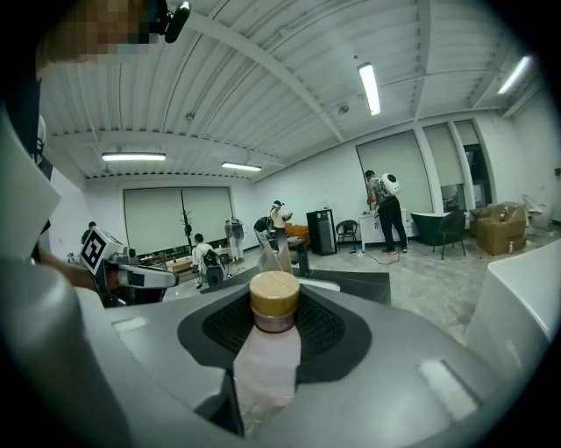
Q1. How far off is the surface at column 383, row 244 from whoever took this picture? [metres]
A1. 2.51

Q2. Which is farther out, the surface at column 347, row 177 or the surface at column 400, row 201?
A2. surface at column 347, row 177

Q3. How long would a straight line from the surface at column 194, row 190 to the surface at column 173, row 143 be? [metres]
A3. 2.36

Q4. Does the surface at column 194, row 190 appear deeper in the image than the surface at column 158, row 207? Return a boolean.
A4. true

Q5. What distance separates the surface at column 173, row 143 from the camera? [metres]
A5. 1.75

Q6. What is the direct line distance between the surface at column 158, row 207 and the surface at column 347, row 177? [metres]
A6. 5.35

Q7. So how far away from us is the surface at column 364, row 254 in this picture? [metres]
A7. 2.35

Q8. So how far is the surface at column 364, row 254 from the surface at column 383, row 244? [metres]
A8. 0.67

